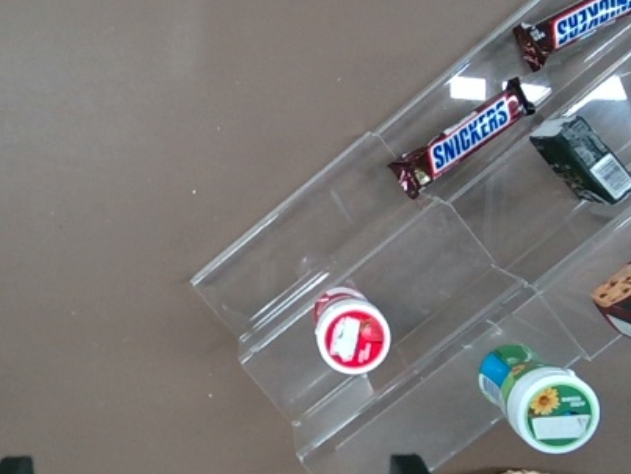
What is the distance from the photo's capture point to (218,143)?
0.595m

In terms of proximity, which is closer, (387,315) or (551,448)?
(551,448)

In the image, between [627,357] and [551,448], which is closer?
[551,448]

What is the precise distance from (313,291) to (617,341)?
0.289m

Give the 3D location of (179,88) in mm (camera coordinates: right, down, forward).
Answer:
(-130, -143, 587)

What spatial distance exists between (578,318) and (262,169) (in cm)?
30.3

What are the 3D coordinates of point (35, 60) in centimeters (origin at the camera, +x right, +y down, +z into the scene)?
(-26.9, -17.0, 57.8)

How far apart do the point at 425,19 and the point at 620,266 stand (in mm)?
276

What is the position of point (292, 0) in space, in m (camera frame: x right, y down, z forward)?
(-0.022, -0.221, 0.585)

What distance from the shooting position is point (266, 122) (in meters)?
0.596

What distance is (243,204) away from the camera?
60.3cm

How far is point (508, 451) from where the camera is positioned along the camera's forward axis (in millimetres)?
639

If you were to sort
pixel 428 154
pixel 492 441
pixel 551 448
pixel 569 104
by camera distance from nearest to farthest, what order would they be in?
pixel 551 448 < pixel 428 154 < pixel 569 104 < pixel 492 441

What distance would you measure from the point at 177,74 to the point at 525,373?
401 mm

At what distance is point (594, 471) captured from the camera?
0.640 meters

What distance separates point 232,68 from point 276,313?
0.786 feet

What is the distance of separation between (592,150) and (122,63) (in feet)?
1.364

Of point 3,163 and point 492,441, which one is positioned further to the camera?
point 492,441

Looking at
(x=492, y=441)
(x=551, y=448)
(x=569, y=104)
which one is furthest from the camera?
(x=492, y=441)

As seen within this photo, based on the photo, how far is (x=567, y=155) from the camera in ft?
1.691

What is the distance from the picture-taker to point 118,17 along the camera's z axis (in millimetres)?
578

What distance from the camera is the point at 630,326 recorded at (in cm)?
46.5

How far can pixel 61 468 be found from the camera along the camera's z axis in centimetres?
62.3
